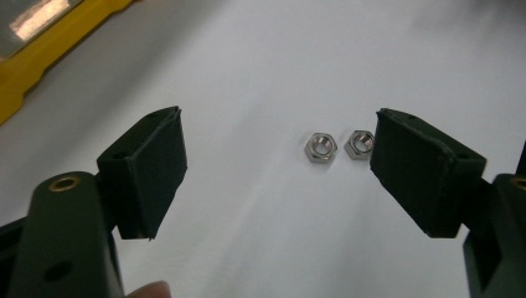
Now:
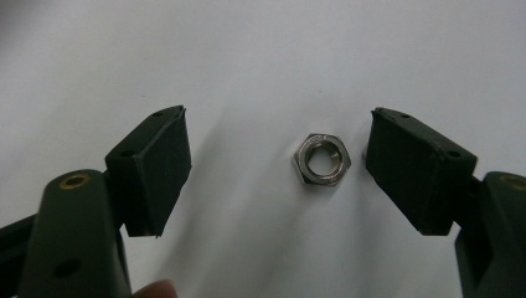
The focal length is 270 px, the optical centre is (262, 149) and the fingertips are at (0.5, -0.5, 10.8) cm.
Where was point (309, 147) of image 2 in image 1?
[314, 141]
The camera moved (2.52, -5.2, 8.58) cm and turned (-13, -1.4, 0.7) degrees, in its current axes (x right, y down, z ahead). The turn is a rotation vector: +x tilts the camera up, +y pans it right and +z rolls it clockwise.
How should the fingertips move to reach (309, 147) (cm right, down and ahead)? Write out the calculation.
Match in image 1: (314, 141)
Lens distortion: small
Without the rotation = (314, 141) rotated by (13, 1.4, -0.7) degrees = (322, 77)
Parallax in y = 77 - 147 = -70 px
Pixels from centre = 77 - 149 = -72 px
Depth = (focal length * move down - pixels from centre * move ahead) / parallax = (270 * (-5.2) - (-72) * 8.58) / (-70) = (-1404 - (-617.76)) / (-70) = -786.24 / (-70) = 11.2 cm
Right of the camera = (x - centre x) * depth / focal length = (309 - 262) * 11.2 / 270 = 1.9 cm
Down from the camera = (y - centre y) * depth / focal length = (147 - 149) * 11.2 / 270 = -0.1 cm
From the fingertips = (right, down, depth) - fingertips = (1.9, -0.1, 11.2) - (0.5, -0.5, 10.8) = (1.4, 0.4, 0.4) cm
Between the fingers? yes
